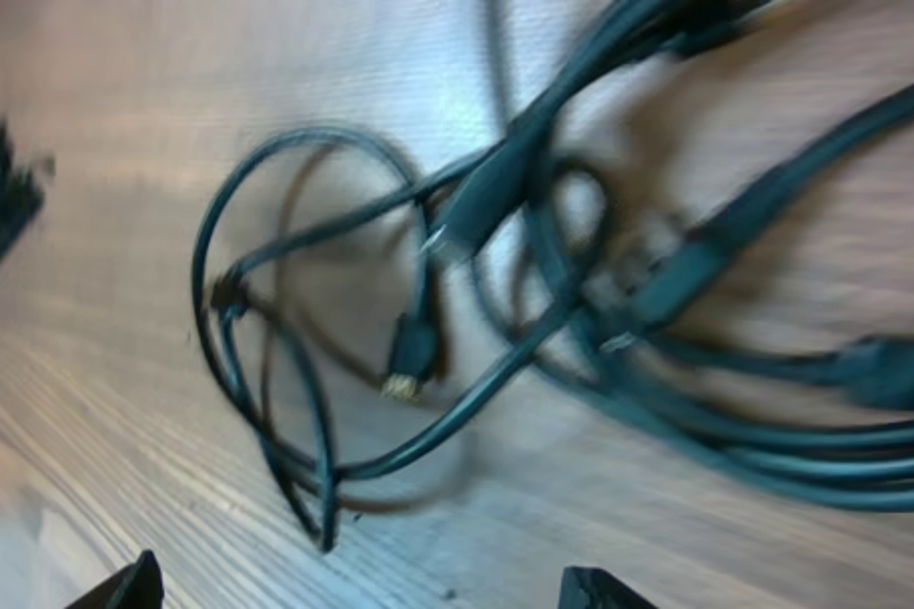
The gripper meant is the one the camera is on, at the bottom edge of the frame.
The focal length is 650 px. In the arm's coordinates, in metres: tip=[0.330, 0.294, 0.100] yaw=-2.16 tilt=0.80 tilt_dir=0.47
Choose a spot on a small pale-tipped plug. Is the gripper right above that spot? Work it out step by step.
Small pale-tipped plug: pixel (409, 367)
Spot straight below the gripper: (640, 468)
Error right in the image ≈ -0.076 m
Error up in the image ≈ 0.024 m
Image right, in the arm's axes = (cos(yaw), sin(yaw)) = (cos(-2.16), sin(-2.16)) = (-0.556, -0.831)
Image up, in the arm's axes = (-sin(yaw), cos(yaw)) = (0.831, -0.556)
Move = error right * image right + error up * image up = -0.076 * (-0.556, -0.831) + 0.024 * (0.831, -0.556) = (0.062, 0.050) m
Goal = tip + move = (0.330, 0.294) + (0.062, 0.050) = (0.392, 0.344) m
Distance to move = sqrt(0.062^2 + 0.050^2) = 0.080 m
Lined up (within 0.02 m)? 0.080 >= 0.02, so no
